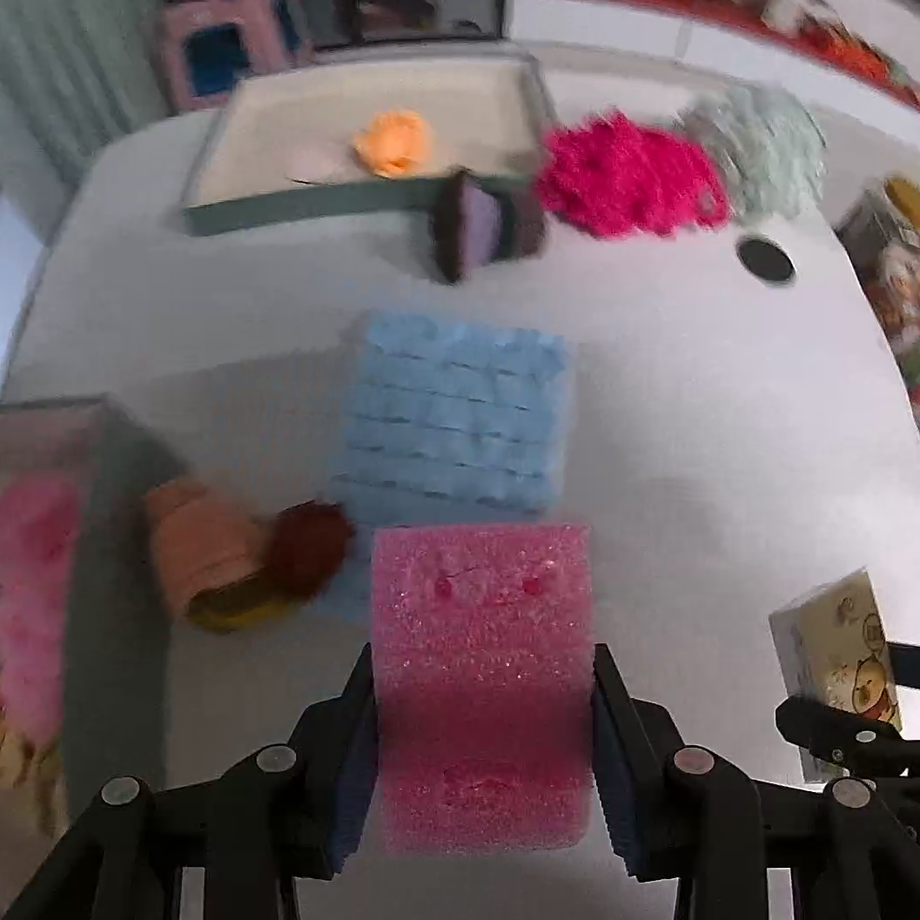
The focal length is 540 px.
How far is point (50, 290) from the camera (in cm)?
31.7
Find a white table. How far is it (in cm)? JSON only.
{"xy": [700, 413], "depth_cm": 31.5}
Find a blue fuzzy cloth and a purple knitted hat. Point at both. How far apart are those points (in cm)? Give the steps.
Blue fuzzy cloth: pixel (456, 413), depth ~ 29.9 cm
Purple knitted hat: pixel (482, 226), depth ~ 28.6 cm
Difference across the image ~ 11.6 cm
Depth difference = 29.9 - 28.6 = 1.3 cm
Distance = sqrt(difference across the image**2 + depth difference**2) = sqrt(11.6**2 + 1.3**2) = 11.7 cm
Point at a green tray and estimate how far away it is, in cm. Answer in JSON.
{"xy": [308, 209], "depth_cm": 32.4}
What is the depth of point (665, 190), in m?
0.293
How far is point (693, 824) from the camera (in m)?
0.064
